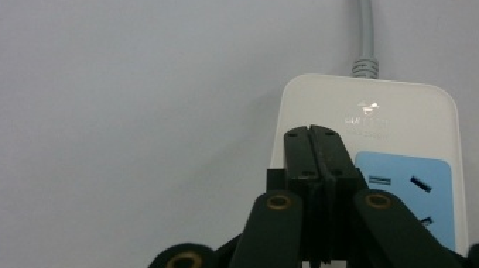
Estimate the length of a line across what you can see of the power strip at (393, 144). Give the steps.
True span ~ 7.5 cm
Endpoints: (283, 94), (462, 176)
Apparent span = sqrt((462 - 283)**2 + (176 - 94)**2) = 197 px
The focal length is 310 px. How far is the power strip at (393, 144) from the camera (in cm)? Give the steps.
Depth = focal length * true span / apparent span = 310 * 7.5 / 197 = 11.8 cm
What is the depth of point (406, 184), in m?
0.110
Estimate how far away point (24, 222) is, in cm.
14.2
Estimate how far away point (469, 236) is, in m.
0.130
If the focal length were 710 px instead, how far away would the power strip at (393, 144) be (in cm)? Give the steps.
Depth = focal length * true span / apparent span = 710 * 7.5 / 197 = 27.0 cm
